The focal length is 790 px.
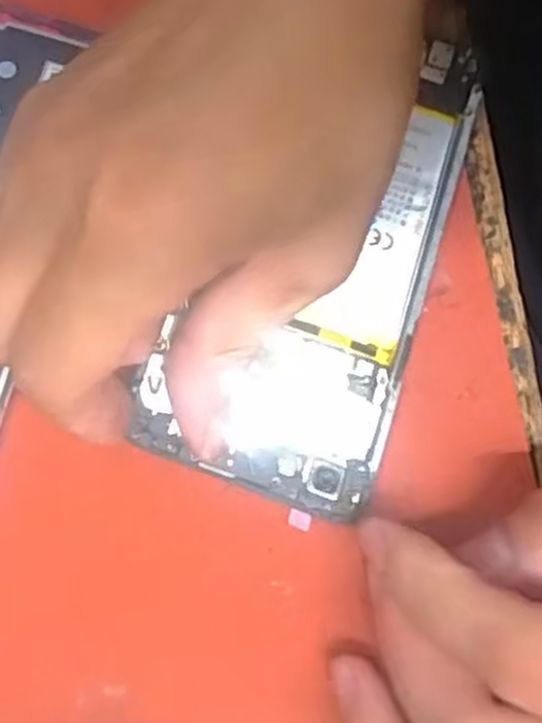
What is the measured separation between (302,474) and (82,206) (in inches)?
4.31

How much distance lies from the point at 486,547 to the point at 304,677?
0.195ft

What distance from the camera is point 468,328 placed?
0.248m

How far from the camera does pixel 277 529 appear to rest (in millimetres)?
232

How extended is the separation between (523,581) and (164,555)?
0.090m

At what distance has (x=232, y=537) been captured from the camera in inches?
9.06

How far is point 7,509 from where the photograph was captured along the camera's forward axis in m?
0.218

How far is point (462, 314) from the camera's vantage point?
24.8cm

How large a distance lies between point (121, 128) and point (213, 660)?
0.145 metres

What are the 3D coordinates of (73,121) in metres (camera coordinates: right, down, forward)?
(-0.041, -0.051, 0.156)

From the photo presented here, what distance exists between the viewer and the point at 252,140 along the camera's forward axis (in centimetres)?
15.2

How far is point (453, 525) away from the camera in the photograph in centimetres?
23.7

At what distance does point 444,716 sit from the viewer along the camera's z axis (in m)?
0.196

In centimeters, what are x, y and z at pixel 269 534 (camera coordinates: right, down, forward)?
(-0.2, 4.5, 23.2)

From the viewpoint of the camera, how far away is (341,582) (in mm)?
233

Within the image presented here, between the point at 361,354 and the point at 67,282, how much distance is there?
10.3cm

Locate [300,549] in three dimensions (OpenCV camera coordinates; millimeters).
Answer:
(6, 49, 232)
